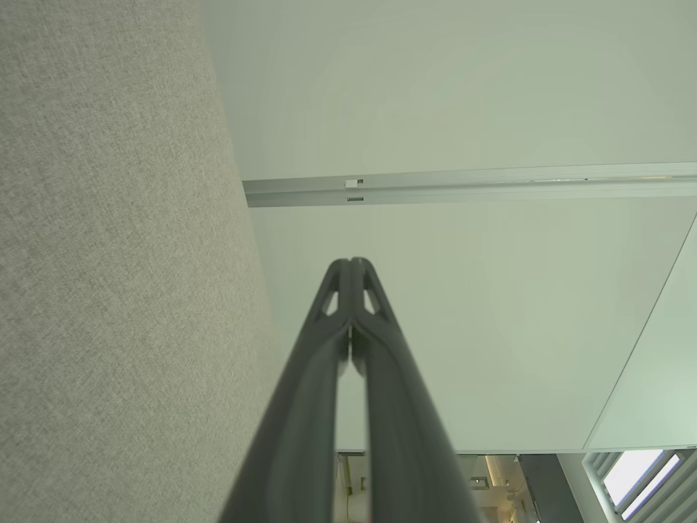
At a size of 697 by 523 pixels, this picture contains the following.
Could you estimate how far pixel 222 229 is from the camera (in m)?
0.330

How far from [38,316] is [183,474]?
17.5 centimetres

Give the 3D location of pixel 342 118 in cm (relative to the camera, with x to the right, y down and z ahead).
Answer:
(-1.1, -26.6, 64.7)

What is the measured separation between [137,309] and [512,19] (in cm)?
66.6

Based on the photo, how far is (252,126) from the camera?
66.2 centimetres

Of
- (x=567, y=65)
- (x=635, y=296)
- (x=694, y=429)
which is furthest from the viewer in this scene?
(x=694, y=429)

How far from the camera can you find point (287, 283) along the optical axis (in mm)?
870

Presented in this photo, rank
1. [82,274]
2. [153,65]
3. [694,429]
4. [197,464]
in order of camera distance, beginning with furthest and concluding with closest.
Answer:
1. [694,429]
2. [197,464]
3. [153,65]
4. [82,274]

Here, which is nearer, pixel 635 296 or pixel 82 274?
pixel 82 274

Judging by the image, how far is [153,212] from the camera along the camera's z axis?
0.225 meters

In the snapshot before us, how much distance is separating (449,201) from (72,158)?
659 millimetres

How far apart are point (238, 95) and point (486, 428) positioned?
3.749ft

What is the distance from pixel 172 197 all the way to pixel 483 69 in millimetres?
568

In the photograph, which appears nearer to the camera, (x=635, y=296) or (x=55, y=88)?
(x=55, y=88)

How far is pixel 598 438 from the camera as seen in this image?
1.092 m

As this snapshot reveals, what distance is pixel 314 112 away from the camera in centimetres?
64.4

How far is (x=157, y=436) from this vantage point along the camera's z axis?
9.04 inches

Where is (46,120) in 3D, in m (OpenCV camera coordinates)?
(-0.136, -0.063, 0.148)

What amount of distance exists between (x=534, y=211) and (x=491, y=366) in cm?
45.5

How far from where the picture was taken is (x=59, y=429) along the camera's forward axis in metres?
0.159

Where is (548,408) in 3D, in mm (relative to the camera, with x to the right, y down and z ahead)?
(584, 430, 1041)

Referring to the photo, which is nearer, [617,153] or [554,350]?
[617,153]

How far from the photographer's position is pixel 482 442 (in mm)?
1151
